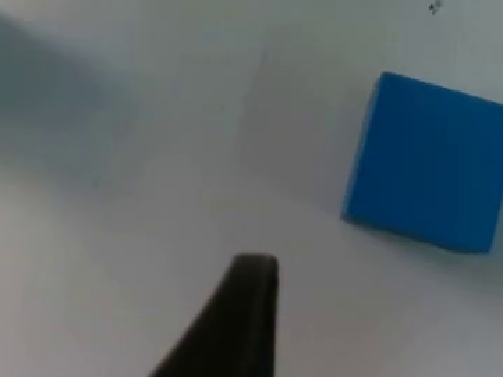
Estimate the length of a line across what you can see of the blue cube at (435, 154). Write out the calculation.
True size ≈ 5.1 cm
Edge pixels: (414, 238), (452, 91)
Apparent size = √((452 - 414)² + (238 - 91)²) = 152 px
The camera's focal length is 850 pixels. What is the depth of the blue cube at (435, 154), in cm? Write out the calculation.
Depth = focal length × true size / apparent size = 850 × 5.1 / 152 = 28.5 cm
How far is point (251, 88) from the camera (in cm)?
33.6
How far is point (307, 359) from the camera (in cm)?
31.3
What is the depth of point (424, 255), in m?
0.322
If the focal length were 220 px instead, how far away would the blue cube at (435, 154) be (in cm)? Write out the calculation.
Depth = focal length × true size / apparent size = 220 × 5.1 / 152 = 7.4 cm
